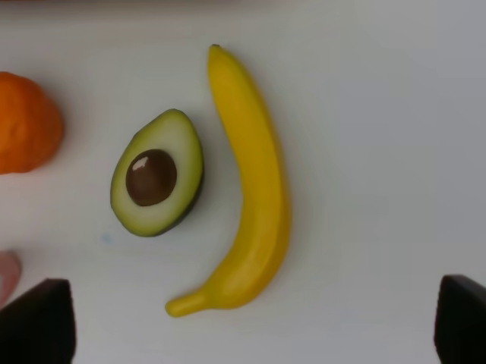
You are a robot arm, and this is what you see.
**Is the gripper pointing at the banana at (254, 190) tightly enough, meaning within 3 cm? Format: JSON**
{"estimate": false}

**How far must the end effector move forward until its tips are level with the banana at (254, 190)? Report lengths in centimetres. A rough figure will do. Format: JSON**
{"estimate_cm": 18}

